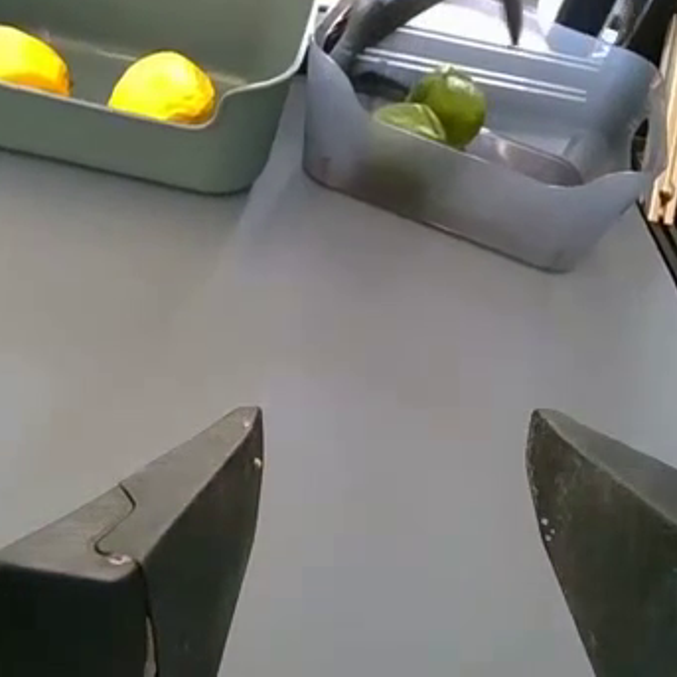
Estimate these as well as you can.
### Sliding the camera sideways to centre the translucent grey basket near 533,192, which way should it move, left or right?
Right

### If the green lime-like fruit near 445,91 and the yellow lemon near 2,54 were packed in a box in reverse order from how the photo shows them, which side would the green lime-like fruit near 445,91 be on, left or right?
Left

### Where would you grab the yellow lemon, its left or right side, to pull it out toward the nearest side edge of the image?
Left

### To centre the green lime-like fruit near 445,91, which direction would be productive to pan, right or left?
Right

